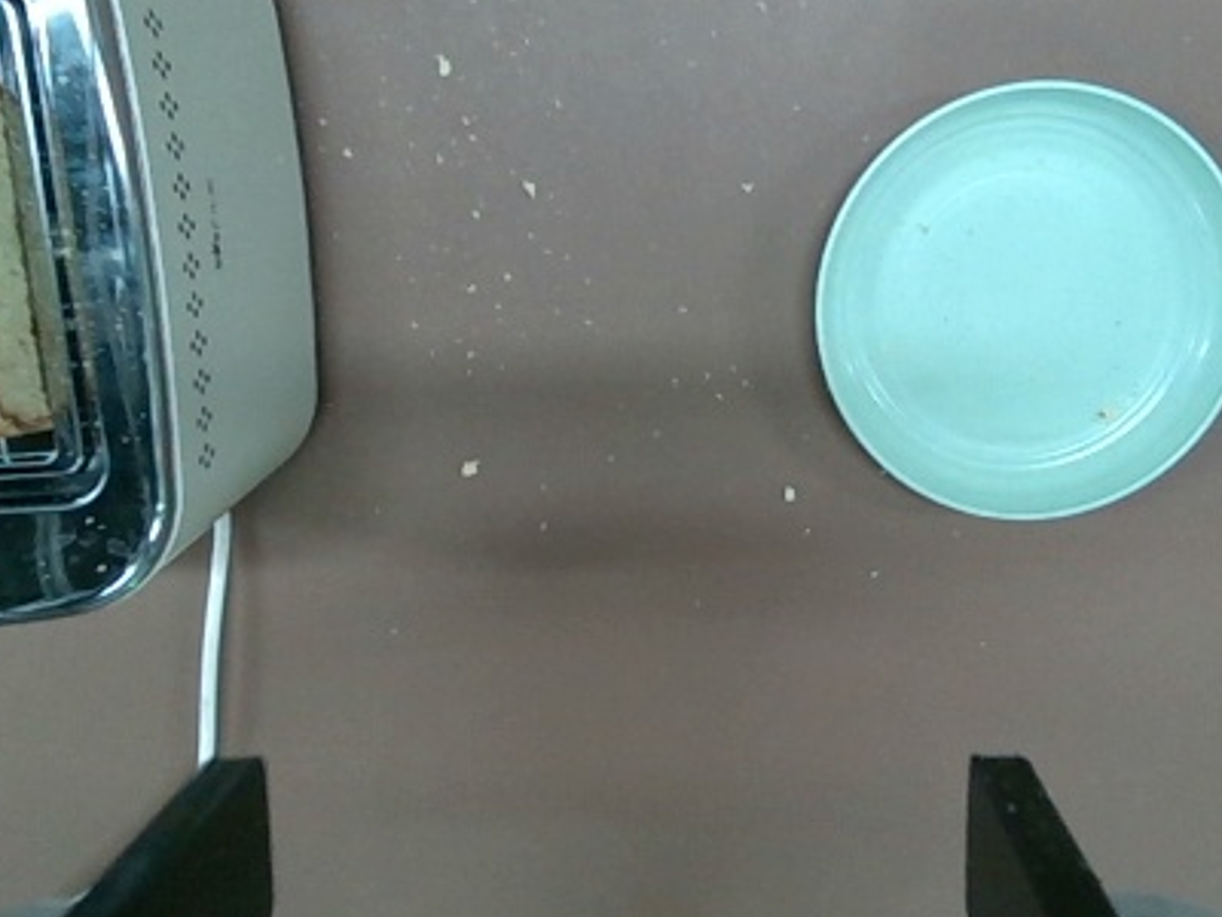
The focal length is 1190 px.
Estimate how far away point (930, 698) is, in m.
0.58
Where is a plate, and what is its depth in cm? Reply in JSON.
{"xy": [1037, 282], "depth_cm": 54.3}
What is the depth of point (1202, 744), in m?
0.59
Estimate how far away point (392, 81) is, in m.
0.53
